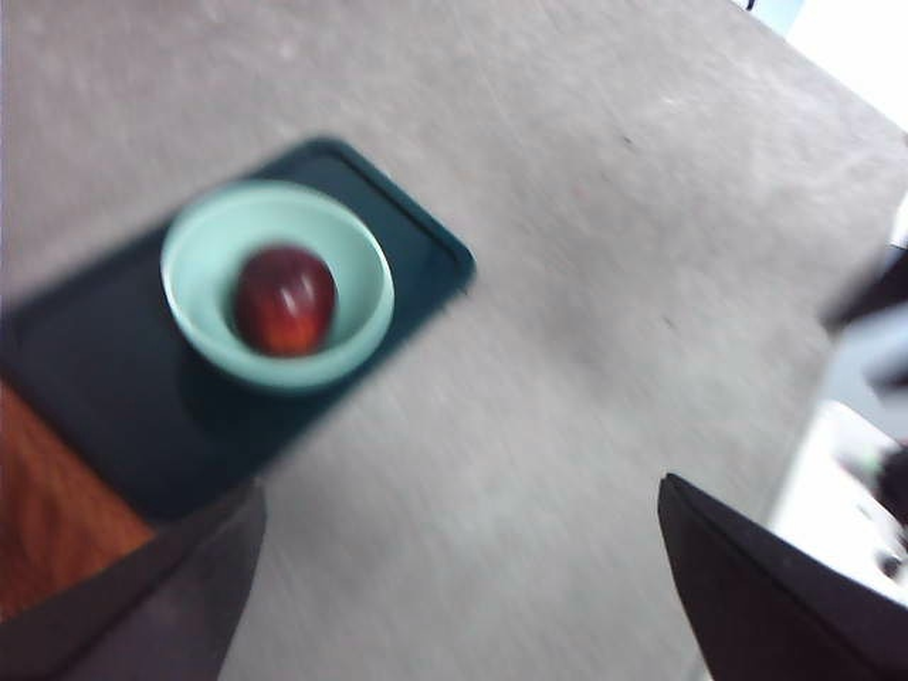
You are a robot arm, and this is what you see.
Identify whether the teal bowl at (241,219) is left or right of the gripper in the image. For alignment with the teal bowl, the direction of travel is left.
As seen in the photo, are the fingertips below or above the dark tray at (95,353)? In the photo, the fingertips are below the dark tray at (95,353).
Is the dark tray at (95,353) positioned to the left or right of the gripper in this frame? From the hand's current position, the dark tray is to the left.
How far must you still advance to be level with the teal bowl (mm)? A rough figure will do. Measured along the approach axis, the fingertips are short of the teal bowl by 287 millimetres.
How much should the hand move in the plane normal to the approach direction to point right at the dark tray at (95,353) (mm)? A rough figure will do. To center the dark tray at (95,353) on the tool axis, the gripper moves 208 millimetres to the left and 63 millimetres down.
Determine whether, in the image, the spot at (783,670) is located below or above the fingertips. In the image, the spot at (783,670) is below the fingertips.
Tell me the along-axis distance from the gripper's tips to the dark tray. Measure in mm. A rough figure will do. Counting only the direction the gripper points, the dark tray is ahead of the jaw tips by 233 millimetres.
